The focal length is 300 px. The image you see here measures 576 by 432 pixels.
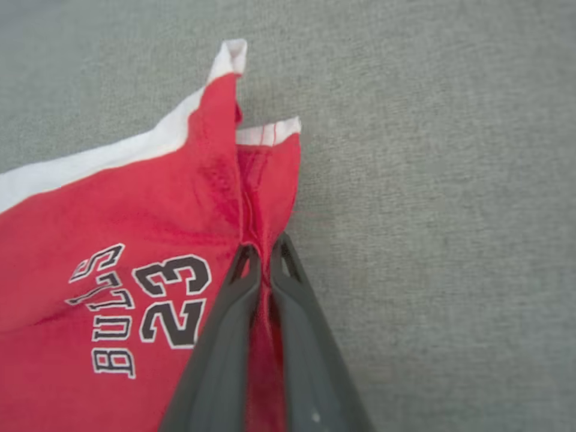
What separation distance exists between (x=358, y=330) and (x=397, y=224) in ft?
0.148

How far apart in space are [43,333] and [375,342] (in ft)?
0.513

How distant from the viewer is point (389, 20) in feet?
0.481

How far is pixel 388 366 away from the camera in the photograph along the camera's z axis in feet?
0.384

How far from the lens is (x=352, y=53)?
14.5cm

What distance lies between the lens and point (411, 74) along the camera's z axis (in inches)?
5.46

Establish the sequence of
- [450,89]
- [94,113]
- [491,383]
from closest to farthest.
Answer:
[491,383] < [450,89] < [94,113]

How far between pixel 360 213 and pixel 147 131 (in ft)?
0.387

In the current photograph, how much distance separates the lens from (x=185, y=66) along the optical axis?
160 mm

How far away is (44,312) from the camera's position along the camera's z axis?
13.1 centimetres

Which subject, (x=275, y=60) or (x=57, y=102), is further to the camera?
(x=57, y=102)

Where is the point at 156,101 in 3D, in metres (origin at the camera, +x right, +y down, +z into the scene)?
(-0.073, -0.064, 0.158)

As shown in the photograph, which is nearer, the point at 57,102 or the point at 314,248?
the point at 314,248

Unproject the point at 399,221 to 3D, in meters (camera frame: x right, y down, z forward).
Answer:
(0.045, 0.002, 0.126)

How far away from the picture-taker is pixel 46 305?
130mm

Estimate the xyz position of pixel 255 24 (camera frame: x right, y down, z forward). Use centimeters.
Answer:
(-1.7, -10.4, 15.9)

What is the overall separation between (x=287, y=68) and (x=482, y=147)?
9.3cm

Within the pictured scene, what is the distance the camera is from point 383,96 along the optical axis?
13.8 cm

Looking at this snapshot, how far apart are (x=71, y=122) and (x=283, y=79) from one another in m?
0.131

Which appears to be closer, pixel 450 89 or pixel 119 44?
pixel 450 89

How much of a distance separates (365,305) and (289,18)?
0.483 feet

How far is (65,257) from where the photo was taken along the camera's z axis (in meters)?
0.136

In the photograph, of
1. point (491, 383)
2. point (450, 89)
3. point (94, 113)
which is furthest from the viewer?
point (94, 113)
